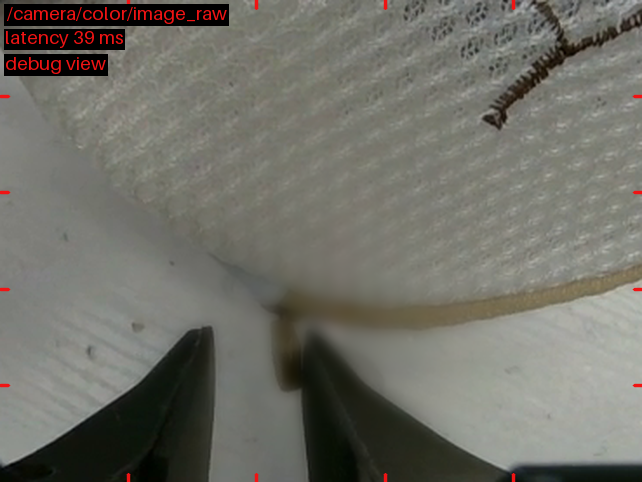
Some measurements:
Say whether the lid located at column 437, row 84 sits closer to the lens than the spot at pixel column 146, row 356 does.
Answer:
Yes.
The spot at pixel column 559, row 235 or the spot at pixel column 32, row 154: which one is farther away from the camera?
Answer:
spot at pixel column 32, row 154
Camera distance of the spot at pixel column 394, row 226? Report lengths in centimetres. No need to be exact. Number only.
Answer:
11
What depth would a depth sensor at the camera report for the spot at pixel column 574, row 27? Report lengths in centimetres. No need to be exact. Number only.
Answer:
9
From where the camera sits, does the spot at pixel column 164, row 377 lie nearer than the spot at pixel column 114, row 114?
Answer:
No.
